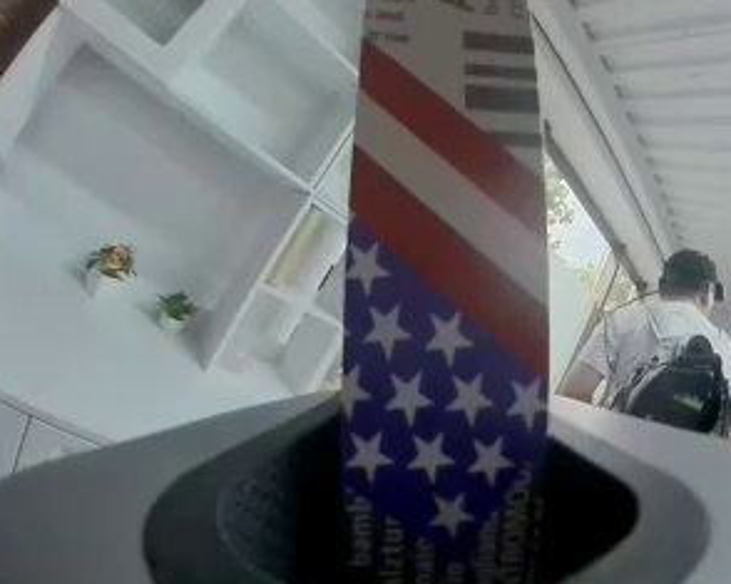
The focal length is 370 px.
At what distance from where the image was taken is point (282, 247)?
0.90 meters

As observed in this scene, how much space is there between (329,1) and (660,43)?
1.76 m

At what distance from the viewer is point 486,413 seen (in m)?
0.08

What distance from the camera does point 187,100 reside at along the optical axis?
0.70 m

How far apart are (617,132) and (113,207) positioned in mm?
2631

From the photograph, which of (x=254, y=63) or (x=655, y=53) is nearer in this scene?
(x=254, y=63)

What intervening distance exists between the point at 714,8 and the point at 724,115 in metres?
0.77

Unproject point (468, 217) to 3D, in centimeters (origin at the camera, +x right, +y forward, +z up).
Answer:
(2.2, 7.7, 1.6)

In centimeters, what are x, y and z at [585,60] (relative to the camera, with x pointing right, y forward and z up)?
(120.2, 157.8, 124.3)

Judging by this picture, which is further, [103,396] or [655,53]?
[655,53]

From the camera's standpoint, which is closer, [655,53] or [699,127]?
[655,53]

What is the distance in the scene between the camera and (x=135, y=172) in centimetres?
92.1

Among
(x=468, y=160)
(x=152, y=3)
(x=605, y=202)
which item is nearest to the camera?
(x=468, y=160)

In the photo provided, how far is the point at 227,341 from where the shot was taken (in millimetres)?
900

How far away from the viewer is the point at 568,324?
3032 mm

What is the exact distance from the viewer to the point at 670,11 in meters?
1.11

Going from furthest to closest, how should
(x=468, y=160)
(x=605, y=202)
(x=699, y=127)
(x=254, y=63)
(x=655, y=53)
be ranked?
(x=605, y=202)
(x=699, y=127)
(x=655, y=53)
(x=254, y=63)
(x=468, y=160)

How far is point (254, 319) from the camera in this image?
120.4cm

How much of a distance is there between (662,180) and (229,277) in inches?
122.71

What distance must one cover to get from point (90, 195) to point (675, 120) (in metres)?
2.95

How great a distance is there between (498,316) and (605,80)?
247.5 centimetres

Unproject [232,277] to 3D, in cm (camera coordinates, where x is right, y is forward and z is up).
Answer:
(-40.7, 114.6, 3.8)

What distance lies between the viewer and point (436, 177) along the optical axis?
0.08 m
